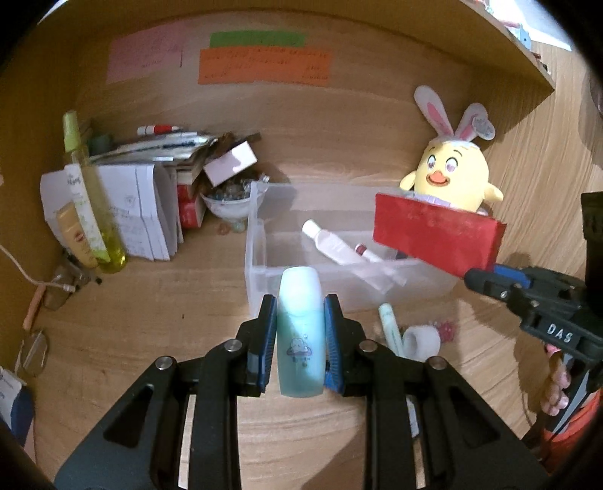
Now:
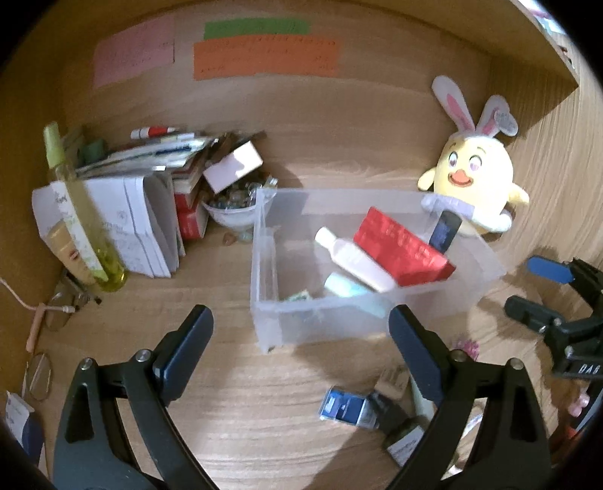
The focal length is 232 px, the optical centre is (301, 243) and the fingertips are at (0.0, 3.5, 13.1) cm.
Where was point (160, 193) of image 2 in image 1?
[166, 182]
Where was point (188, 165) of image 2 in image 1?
[192, 158]
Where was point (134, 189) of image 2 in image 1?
[144, 175]
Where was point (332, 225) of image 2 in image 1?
[318, 219]
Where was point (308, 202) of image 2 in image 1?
[297, 197]
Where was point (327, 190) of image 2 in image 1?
[315, 187]
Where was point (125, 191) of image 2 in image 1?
[135, 177]
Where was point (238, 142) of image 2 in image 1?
[236, 142]
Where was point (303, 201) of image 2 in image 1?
[292, 196]
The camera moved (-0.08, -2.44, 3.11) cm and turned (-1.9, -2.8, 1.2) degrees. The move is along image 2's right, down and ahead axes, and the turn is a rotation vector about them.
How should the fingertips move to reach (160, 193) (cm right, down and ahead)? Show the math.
Match in image 1: (166, 182)
Lens distortion: large, but it has little effect on this depth
Corrected for the turn = (166, 182) rotated by (1.9, 2.8, -1.2) degrees = (178, 178)
Parallax in x = 178 − 160 = 18 px
Pixels from centre = 178 − 301 = -123 px
Depth = (focal length × move right − pixels from centre × move ahead) ÷ parallax = (232 × (-0.08) − (-123) × 3.11) ÷ 18 = (-18.56 − (-382.53)) ÷ 18 = 363.97 ÷ 18 = 20.2 cm
Right of the camera ≈ -14.4 cm
Down from the camera ≈ -5.1 cm
Offset = (right, down, depth) − fingertips = (-14.4, -5.1, 20.2) − (0.0, 3.5, 13.1) = (-14.4, -8.6, 7.1) cm
Is that point where the fingertips would close? no
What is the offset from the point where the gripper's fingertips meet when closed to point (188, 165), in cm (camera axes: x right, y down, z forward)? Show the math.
Match in image 1: (192, 158)
Lens distortion: too large to triangulate
Depth ≈ 22.9 cm
Right of the camera ≈ -12.7 cm
Down from the camera ≈ -8.9 cm
Offset = (right, down, depth) − fingertips = (-12.7, -8.9, 22.9) − (0.0, 3.5, 13.1) = (-12.7, -12.4, 9.8) cm
Is that point where the fingertips would close? no
